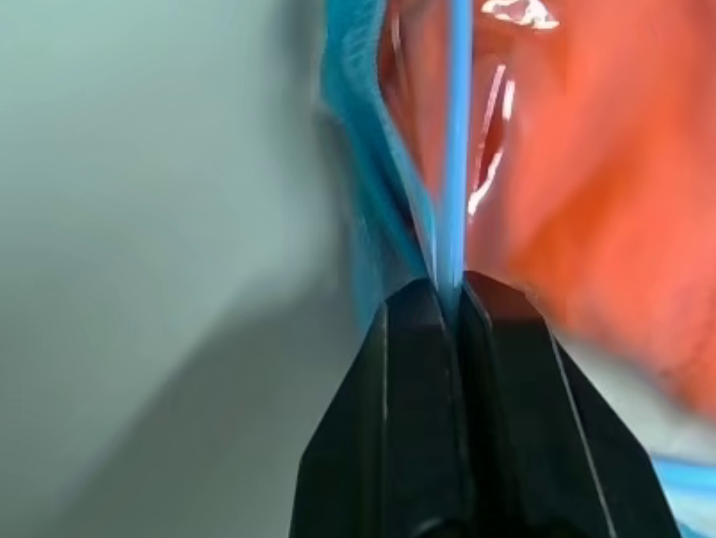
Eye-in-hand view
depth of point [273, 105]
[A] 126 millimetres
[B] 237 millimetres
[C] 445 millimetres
A
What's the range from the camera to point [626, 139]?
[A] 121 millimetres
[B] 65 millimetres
A
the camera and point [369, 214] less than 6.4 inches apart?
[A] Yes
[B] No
A
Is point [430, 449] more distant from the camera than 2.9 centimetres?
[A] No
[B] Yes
B
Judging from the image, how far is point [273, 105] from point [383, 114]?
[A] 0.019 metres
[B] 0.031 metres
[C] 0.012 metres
B
